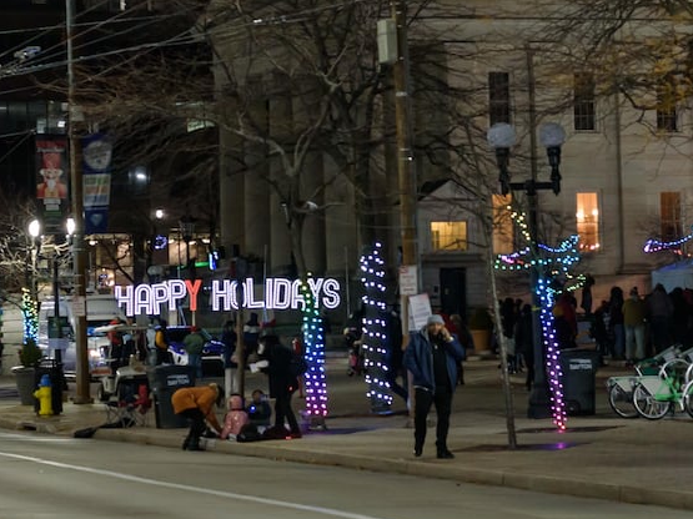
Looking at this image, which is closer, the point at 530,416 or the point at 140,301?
the point at 530,416

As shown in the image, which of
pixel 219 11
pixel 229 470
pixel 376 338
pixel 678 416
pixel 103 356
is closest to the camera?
pixel 229 470

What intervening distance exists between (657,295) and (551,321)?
10293 millimetres

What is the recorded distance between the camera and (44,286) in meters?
72.9

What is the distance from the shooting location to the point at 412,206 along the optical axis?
2530 centimetres

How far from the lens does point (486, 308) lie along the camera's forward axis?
5587 cm

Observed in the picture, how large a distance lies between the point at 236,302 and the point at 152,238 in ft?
134

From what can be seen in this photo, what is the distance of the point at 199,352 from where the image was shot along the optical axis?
110 feet

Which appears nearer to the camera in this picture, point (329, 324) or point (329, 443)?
point (329, 443)

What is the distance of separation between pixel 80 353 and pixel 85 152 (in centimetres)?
445

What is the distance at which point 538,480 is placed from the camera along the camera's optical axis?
21036 mm

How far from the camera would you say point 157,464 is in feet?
83.9

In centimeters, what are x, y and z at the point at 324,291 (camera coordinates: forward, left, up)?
(3885, 45, -63)

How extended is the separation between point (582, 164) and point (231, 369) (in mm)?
28667

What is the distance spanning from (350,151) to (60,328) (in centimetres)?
914

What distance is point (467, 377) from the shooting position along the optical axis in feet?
149

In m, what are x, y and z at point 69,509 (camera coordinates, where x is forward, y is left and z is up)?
(18.72, 2.64, -2.38)

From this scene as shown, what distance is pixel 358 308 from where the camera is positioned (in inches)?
2019

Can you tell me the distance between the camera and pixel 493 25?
206 feet

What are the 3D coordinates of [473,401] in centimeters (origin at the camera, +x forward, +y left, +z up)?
(3656, -240, -266)

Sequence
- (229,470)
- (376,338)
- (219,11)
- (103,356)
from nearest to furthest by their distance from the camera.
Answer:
(229,470) → (376,338) → (219,11) → (103,356)

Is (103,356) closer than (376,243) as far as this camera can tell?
No

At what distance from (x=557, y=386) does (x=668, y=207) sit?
135 feet
